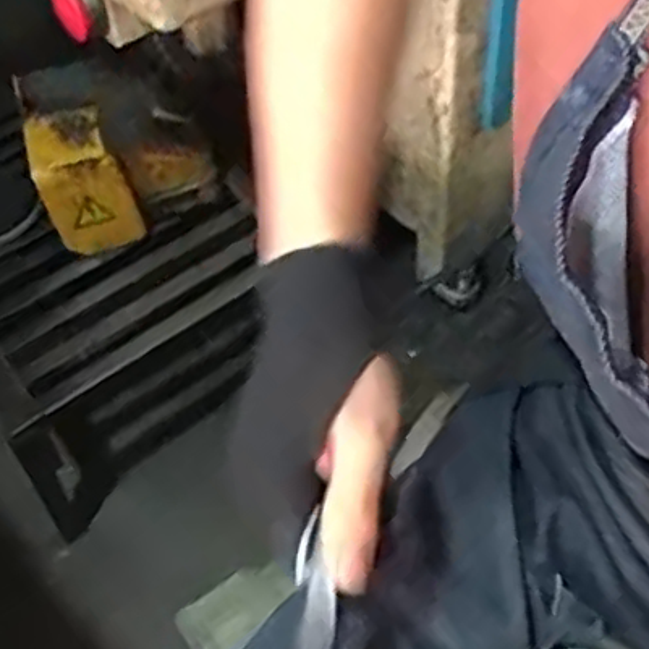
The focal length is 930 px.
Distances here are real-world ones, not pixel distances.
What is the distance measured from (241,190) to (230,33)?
234mm

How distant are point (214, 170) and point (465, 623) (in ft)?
2.94

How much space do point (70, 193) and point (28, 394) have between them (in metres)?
0.25

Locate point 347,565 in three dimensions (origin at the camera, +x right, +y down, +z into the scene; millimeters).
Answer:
(9, 94, 361)

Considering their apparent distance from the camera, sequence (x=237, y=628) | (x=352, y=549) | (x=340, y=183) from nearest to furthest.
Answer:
(x=352, y=549) → (x=340, y=183) → (x=237, y=628)

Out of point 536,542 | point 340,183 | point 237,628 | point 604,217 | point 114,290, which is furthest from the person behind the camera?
point 114,290

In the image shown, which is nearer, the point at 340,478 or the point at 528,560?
the point at 340,478

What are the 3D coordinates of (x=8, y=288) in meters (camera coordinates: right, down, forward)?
(-0.406, -0.046, 1.186)

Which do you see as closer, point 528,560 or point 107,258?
point 528,560

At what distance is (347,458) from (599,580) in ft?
0.49

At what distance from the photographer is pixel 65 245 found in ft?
3.89

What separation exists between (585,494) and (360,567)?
0.15 m

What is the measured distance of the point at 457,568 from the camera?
17.57 inches

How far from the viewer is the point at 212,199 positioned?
123.1 cm

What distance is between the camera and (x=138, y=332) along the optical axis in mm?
1152

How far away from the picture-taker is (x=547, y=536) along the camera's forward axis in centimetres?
44.8

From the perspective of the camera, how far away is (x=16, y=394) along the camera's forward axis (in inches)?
43.57

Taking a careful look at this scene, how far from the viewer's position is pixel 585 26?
0.945 ft

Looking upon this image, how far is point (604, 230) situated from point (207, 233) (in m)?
0.98

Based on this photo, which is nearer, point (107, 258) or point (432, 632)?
point (432, 632)

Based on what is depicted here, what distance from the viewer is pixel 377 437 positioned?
14.61 inches

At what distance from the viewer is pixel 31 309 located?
1.18 meters

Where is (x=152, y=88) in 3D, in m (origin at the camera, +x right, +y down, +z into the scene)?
(-0.226, -0.311, 1.224)
